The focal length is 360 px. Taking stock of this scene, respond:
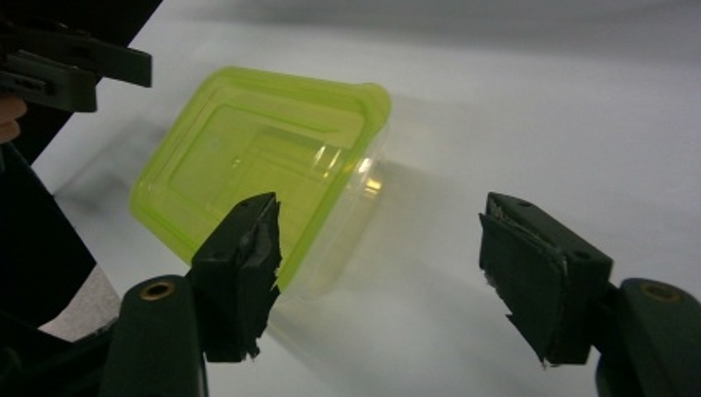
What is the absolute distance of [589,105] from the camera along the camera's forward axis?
6.45 inches

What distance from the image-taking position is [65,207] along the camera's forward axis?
369 mm

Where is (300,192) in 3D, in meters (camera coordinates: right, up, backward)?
(-0.031, 0.003, -0.221)

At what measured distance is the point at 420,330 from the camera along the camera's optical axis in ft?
0.52

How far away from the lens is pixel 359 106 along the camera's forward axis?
0.537 ft

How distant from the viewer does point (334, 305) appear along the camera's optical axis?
18.2 cm

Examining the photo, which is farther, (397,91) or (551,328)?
(397,91)

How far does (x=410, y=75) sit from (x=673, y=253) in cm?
15.6

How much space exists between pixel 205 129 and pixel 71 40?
0.12 meters

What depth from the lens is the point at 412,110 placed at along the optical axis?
0.21 meters

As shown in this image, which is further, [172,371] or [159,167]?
[159,167]

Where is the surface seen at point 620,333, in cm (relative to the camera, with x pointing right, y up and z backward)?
(4.7, -2.4, -6.2)

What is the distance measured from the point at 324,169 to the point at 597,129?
0.456 ft

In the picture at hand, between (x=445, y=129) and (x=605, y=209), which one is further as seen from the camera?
(x=445, y=129)

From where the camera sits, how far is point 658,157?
142 millimetres

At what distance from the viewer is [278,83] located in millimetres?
200

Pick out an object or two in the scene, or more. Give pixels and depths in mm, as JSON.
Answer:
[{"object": "lid", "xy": [267, 157], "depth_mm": 244}]

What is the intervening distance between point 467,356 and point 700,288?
82mm
